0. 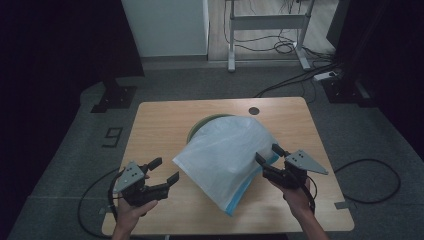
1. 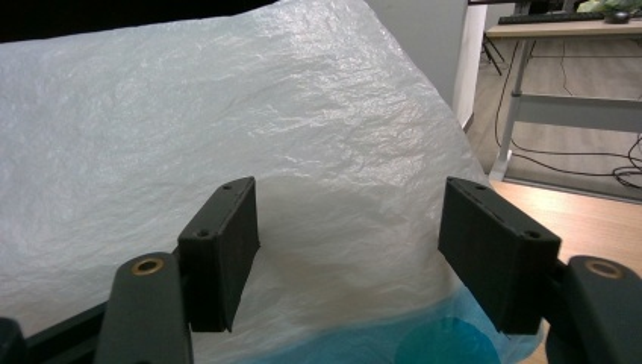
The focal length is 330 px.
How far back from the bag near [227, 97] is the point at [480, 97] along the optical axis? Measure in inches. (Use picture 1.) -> The gap is 104.7 in.
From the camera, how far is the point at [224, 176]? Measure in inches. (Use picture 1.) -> 5.5 in, roughly.
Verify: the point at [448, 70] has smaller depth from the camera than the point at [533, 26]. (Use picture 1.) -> no
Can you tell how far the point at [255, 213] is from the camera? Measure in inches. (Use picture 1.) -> Depth: 4.1 in.
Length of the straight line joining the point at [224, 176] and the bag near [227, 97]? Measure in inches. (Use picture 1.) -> Just about 1.9 in.
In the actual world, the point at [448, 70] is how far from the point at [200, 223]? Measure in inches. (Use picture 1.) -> Roughly 69.9 in in a straight line.
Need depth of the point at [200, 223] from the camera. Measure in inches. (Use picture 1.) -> Roughly 2.9 in.
